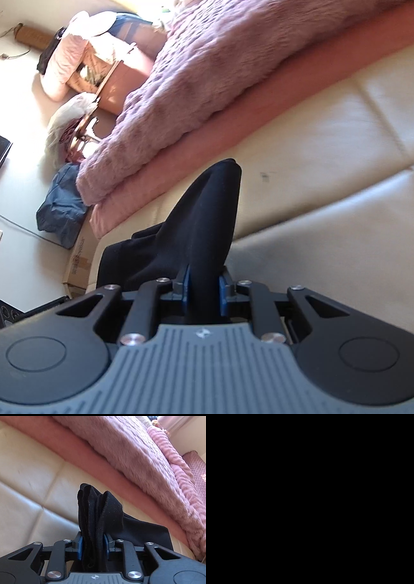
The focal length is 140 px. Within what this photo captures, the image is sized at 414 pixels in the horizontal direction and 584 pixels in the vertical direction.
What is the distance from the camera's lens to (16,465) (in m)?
0.218

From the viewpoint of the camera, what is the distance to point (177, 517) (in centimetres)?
59.2

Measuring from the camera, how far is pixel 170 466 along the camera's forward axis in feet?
4.269

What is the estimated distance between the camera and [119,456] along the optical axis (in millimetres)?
391

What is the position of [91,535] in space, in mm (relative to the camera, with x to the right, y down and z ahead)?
(-11, 35, 131)

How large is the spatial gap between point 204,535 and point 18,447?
0.925 metres

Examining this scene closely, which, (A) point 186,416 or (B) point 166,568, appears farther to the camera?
(A) point 186,416

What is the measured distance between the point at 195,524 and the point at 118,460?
585 mm

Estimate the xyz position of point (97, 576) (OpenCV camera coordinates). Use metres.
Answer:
(-0.002, 0.037, 0.060)

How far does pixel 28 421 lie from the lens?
0.279 meters

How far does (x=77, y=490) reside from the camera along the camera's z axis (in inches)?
11.57

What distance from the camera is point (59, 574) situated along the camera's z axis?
0.059 m

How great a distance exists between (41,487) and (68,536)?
10.2 centimetres

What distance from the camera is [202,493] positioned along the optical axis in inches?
62.96

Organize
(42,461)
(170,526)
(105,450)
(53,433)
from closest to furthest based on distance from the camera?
(42,461) < (53,433) < (105,450) < (170,526)

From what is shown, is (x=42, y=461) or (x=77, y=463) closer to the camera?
(x=42, y=461)

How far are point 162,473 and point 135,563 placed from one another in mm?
482

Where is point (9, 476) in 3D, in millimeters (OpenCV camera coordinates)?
(-163, -42, 198)

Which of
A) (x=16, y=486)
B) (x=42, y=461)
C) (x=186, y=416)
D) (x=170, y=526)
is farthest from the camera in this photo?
(x=186, y=416)

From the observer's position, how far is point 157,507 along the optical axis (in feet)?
1.692

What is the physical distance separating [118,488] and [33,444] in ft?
0.874

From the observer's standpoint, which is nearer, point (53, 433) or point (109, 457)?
point (53, 433)

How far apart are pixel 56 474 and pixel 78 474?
2.56 inches
